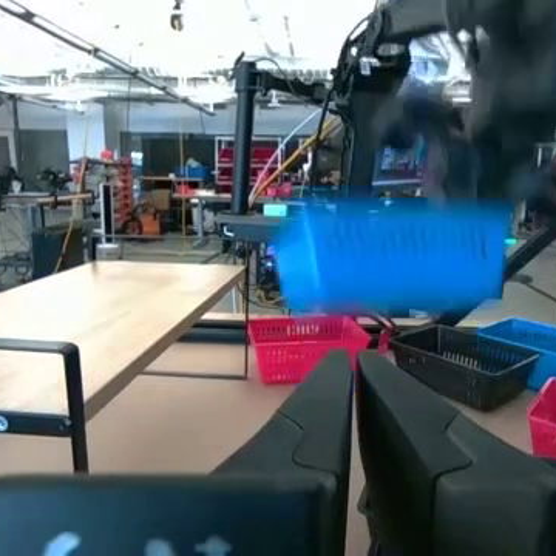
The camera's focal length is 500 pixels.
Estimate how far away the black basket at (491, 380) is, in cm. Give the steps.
True size ≈ 16.9 cm
Edge pixels: (393, 346), (526, 386)
Size in the image = sqrt((526 - 393)^2 + (386 - 346)^2) = 139 px
Distance from the camera = focal length * true size / size in the image = 500 * 16.9 / 139 = 60.8 cm
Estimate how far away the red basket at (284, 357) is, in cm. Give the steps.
True size ≈ 14.6 cm
Edge pixels: (256, 351), (365, 347)
Size in the image = sqrt((365 - 256)^2 + (351 - 347)^2) = 109 px
Distance from the camera = focal length * true size / size in the image = 500 * 14.6 / 109 = 67.0 cm
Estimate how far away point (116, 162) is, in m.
3.94
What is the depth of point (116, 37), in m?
3.85
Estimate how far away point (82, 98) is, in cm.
397.9
